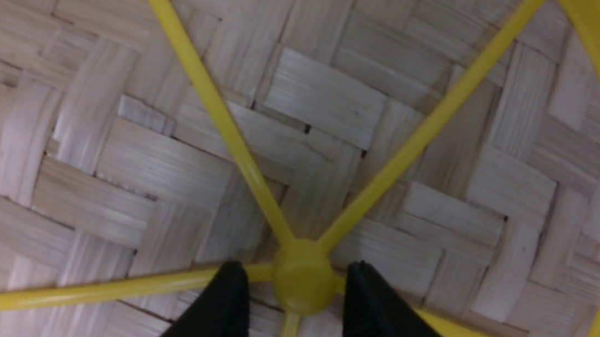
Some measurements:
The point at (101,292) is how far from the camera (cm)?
About 11.6cm.

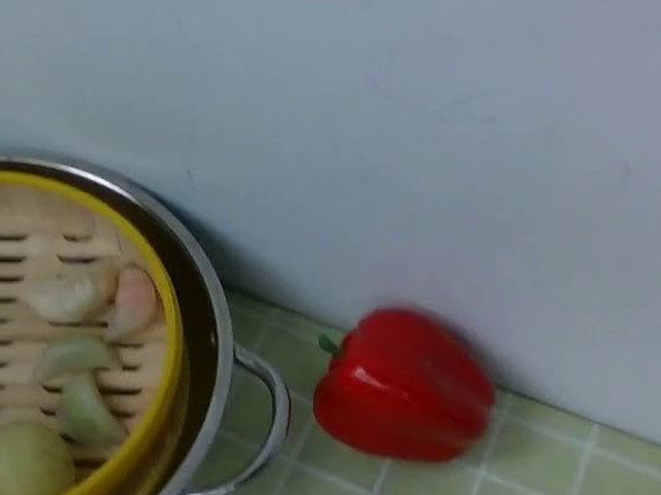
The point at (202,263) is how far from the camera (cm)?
About 58.3cm.

